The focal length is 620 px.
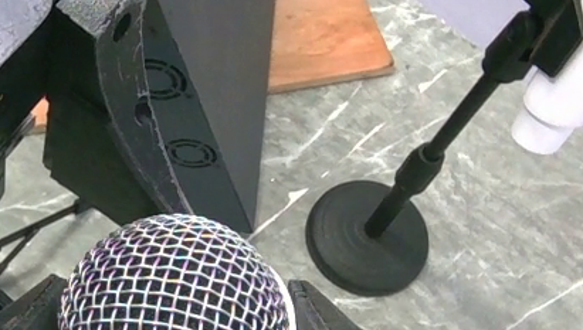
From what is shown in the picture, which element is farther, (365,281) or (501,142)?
(501,142)

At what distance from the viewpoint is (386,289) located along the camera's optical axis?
1.778 ft

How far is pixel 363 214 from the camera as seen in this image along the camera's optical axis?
56.6 cm

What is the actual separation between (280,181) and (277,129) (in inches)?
2.29

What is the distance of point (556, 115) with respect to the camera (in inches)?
12.06

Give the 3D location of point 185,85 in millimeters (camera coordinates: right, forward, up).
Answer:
(-62, 352, 45)

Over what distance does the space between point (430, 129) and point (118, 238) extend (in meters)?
0.552

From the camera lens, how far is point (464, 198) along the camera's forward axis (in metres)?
0.615

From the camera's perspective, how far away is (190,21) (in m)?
0.348

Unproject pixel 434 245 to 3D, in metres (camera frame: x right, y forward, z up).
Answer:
(0.129, 0.584, -0.075)

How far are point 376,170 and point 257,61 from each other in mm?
159

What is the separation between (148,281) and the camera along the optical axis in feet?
0.388

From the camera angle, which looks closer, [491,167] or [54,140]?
[54,140]

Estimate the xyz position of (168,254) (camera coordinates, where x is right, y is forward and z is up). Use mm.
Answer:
(-25, 123, -18)

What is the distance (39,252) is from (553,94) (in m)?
0.407

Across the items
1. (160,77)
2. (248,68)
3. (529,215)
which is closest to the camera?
(160,77)

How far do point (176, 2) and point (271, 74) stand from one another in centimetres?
31.5

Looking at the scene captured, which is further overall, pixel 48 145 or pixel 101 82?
pixel 48 145

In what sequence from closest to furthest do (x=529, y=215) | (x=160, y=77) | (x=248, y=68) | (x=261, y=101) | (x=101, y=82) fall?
(x=101, y=82) < (x=160, y=77) < (x=248, y=68) < (x=261, y=101) < (x=529, y=215)

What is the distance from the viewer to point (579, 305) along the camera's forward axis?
0.581 meters

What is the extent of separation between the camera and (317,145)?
24.20 inches

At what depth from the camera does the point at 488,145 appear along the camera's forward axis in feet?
2.141

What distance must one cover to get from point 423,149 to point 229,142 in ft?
0.445
